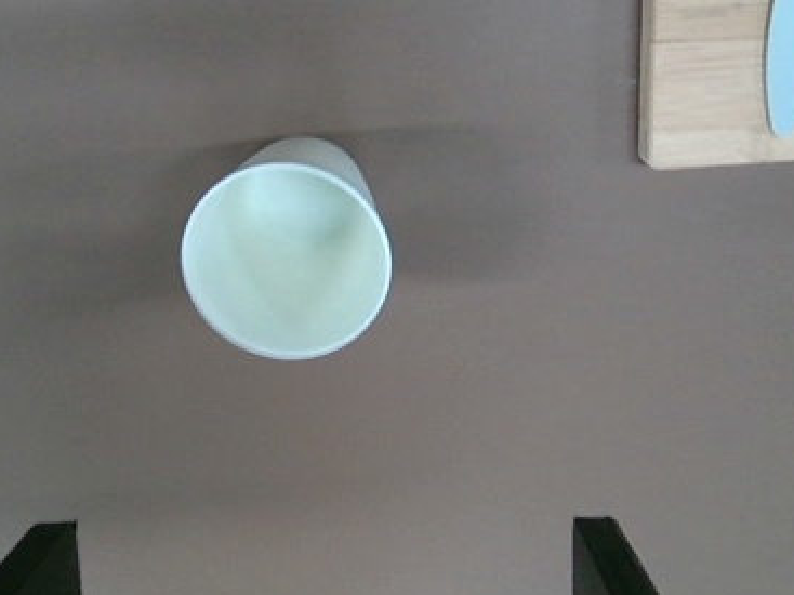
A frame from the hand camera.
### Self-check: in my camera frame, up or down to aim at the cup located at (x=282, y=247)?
Up.

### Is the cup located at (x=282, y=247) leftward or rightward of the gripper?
Left.

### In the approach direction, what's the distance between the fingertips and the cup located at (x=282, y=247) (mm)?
206 millimetres.

